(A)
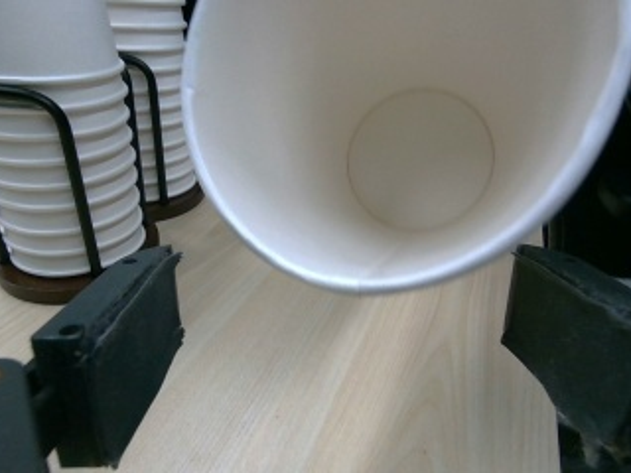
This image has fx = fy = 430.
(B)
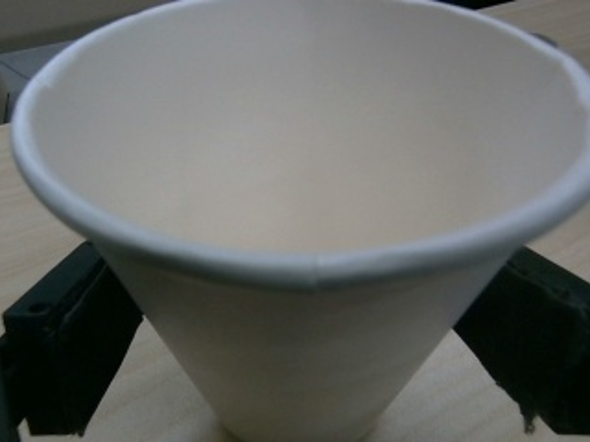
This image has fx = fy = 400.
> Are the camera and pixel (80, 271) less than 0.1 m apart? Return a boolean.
True
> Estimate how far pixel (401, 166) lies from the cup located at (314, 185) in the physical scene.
0.024 m
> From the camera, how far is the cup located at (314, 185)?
0.115 m
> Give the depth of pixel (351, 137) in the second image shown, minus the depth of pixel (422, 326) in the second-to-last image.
-0.166 m
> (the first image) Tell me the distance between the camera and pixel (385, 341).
0.261 m
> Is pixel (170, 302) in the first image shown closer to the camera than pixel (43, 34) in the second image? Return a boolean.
True
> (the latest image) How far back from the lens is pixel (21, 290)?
0.161 m
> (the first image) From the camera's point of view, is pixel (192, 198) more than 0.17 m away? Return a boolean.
True
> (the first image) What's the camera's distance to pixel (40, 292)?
0.255 m
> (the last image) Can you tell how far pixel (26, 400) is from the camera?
0.063 m
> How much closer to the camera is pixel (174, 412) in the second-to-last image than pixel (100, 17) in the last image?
1.032 m
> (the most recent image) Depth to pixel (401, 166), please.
0.105 m
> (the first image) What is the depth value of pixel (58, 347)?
0.061 m
